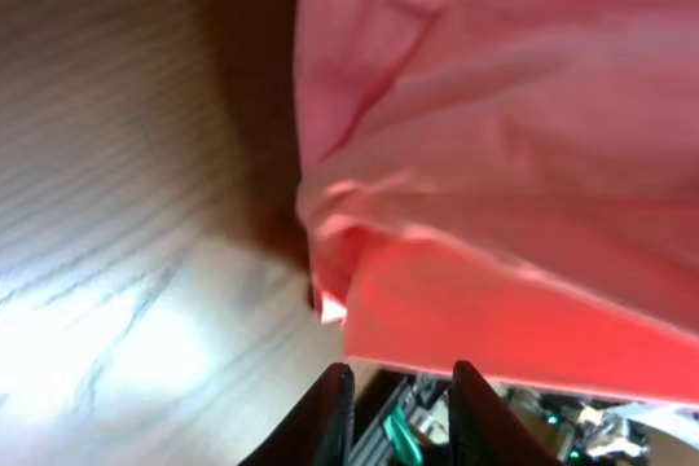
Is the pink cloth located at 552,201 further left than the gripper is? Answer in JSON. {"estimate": false}
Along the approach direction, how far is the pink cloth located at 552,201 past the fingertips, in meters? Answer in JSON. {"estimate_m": 0.070}
